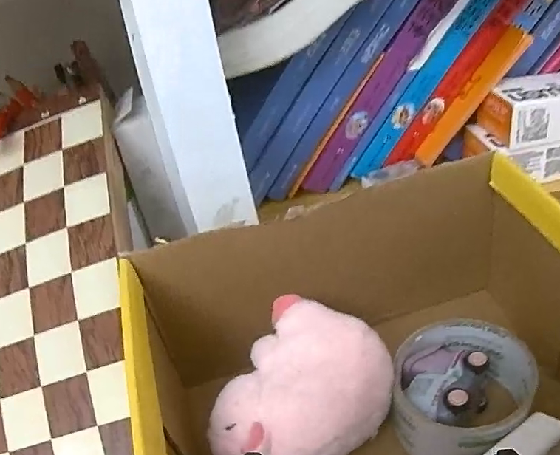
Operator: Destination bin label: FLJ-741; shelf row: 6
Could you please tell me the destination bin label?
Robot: It is FLJ-741.
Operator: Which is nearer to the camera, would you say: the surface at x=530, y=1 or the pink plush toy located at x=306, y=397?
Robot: The pink plush toy located at x=306, y=397.
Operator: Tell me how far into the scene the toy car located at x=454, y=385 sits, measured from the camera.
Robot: 27.6 cm.
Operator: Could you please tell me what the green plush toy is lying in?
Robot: The plush toy is actually pink, and it is lying in an open cardboard box.
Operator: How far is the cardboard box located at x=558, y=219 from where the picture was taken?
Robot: 27.0 cm.
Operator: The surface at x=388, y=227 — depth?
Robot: 33.4 cm.
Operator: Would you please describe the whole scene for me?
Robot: An open cardboard box with yellow edges holds a pink plush toy and a roll of tape with a small toy vehicle inside it. A brown and cream checkered board is to the left of the box. Behind it, a row of colorful books leans on a shelf beside some small boxes.
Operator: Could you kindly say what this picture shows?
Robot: The picture shows a cardboard box with a pink plush toy and a few other items in it, next to a checkered board and a shelf of books.
